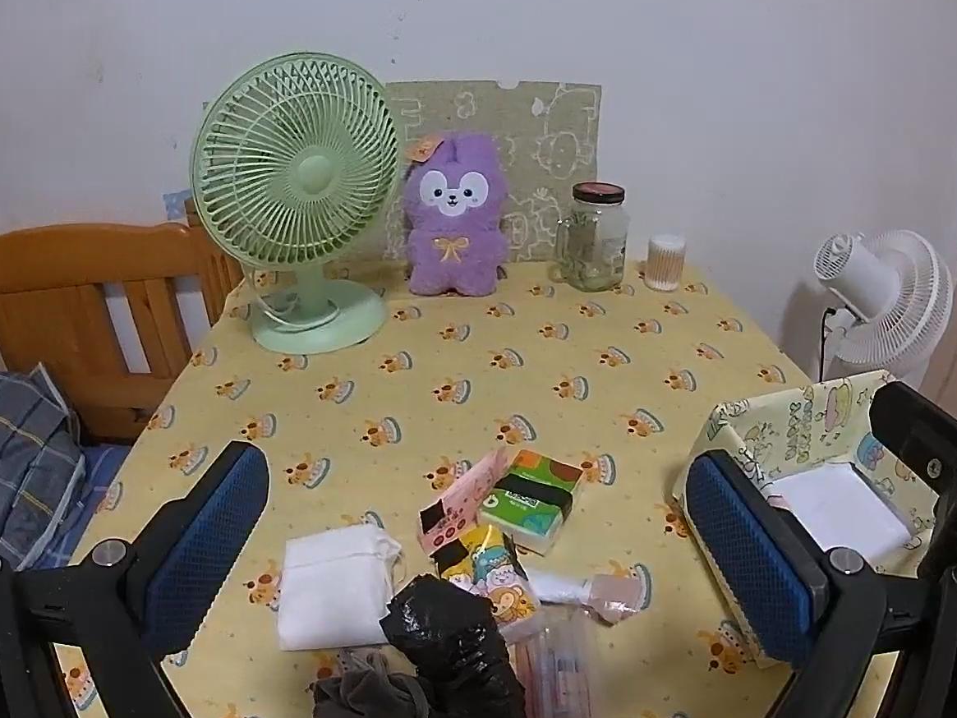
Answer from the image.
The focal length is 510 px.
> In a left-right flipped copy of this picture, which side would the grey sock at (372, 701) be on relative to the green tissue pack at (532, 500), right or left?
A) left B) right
B
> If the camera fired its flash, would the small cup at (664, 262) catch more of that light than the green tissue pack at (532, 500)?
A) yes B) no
B
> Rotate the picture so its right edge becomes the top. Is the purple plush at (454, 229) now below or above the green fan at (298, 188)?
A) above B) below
A
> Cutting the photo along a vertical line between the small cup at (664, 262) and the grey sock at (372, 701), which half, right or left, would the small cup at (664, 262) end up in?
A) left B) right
B
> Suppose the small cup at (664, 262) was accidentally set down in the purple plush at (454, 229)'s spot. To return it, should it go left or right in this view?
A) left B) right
B
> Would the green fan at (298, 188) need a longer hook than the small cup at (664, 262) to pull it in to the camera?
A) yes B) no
B
